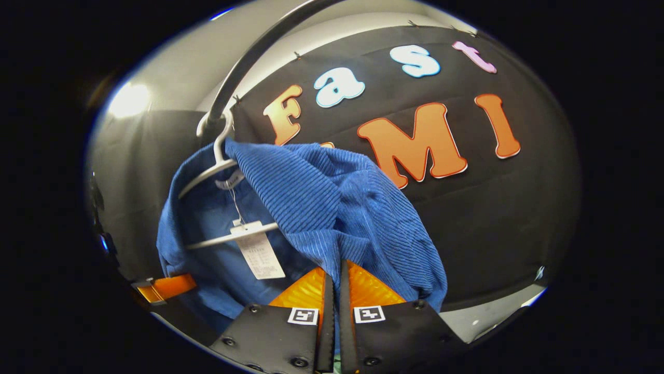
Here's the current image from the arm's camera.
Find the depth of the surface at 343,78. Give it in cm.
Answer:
approximately 57.5 centimetres
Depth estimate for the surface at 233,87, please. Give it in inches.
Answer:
approximately 4.7 inches
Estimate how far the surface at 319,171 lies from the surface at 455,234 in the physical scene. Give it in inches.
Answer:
approximately 27.4 inches
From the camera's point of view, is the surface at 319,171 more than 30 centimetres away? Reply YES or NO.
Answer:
NO
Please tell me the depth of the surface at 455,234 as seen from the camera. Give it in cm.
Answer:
approximately 54.8 centimetres
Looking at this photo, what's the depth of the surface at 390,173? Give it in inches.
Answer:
approximately 23.4 inches
